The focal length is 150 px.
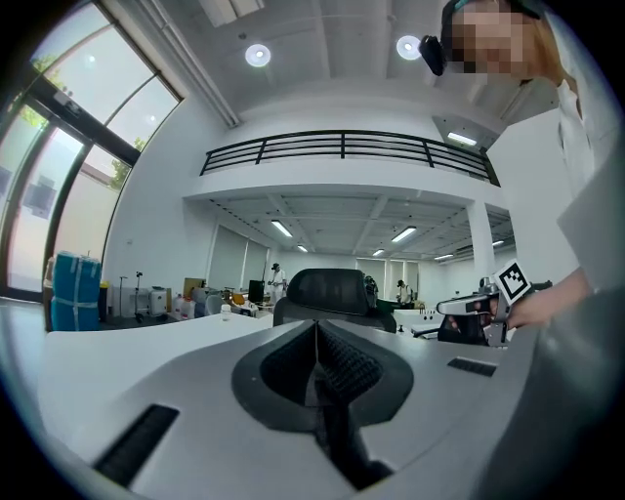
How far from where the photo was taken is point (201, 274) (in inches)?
120.02

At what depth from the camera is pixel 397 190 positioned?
1.78 metres

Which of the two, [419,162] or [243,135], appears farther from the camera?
[243,135]

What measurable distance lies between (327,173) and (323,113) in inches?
74.77

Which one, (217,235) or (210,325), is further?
(217,235)

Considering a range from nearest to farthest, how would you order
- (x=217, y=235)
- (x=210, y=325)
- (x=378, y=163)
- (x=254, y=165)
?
(x=210, y=325) → (x=378, y=163) → (x=254, y=165) → (x=217, y=235)

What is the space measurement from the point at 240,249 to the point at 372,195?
414.8cm

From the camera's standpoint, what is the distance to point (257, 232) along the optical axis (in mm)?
5319

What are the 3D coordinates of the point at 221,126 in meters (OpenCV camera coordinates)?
(-2.412, -3.234, 2.818)

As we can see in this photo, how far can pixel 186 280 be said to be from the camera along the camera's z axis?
258.7 centimetres

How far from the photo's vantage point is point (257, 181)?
6.753ft

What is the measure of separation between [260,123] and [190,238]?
122.16 inches

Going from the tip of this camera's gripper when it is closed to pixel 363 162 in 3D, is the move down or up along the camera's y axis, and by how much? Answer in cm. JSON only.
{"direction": "up", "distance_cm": 127.3}

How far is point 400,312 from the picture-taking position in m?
3.58

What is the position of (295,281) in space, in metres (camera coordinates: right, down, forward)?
(-0.077, 0.139, 0.623)

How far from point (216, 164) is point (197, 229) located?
1.50 metres

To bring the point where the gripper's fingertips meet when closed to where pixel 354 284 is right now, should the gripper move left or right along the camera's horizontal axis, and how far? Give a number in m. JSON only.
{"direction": "right", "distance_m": 0.140}

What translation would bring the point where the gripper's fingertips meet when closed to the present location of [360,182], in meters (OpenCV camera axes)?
(0.617, -0.941, 1.682)

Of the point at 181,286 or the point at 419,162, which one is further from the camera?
the point at 181,286

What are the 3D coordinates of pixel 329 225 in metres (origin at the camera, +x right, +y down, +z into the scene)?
(0.450, -0.673, 4.012)

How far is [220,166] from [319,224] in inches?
109.86

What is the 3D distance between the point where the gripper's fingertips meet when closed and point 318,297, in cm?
49.3

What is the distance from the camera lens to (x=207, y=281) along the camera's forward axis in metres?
3.18

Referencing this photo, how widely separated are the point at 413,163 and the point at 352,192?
3.874 ft

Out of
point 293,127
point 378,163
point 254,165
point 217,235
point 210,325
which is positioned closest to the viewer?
point 210,325

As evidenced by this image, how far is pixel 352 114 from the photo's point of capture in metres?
2.32

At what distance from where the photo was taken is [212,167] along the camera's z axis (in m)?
2.58
